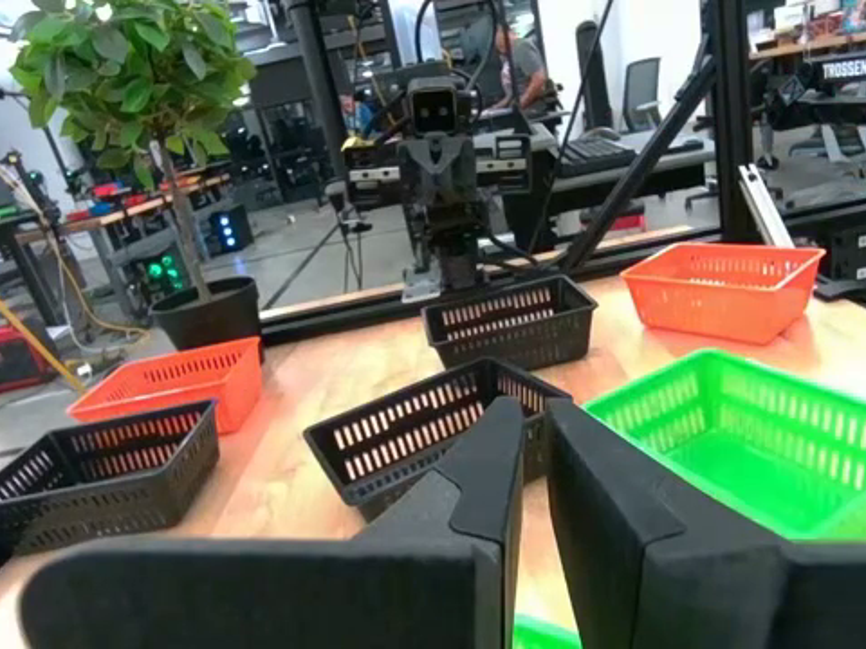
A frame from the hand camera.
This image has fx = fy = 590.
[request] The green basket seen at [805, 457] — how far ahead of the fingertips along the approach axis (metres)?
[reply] 0.202 m forward.
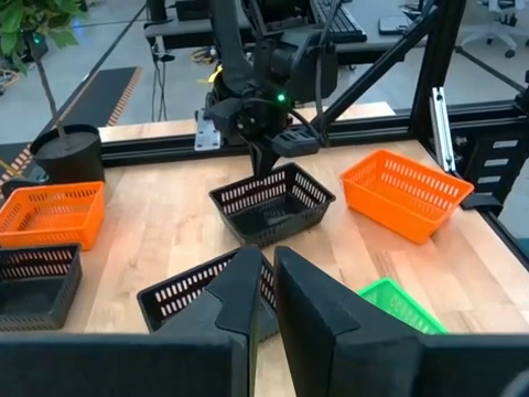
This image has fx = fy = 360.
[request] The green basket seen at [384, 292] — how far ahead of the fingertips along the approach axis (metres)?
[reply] 0.241 m forward.
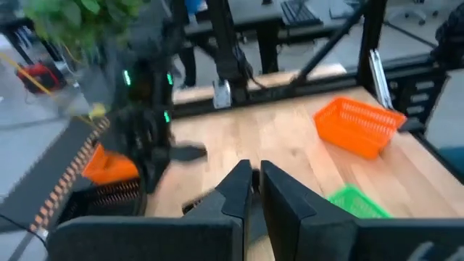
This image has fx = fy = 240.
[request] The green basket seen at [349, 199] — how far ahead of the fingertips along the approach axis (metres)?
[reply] 0.223 m forward.
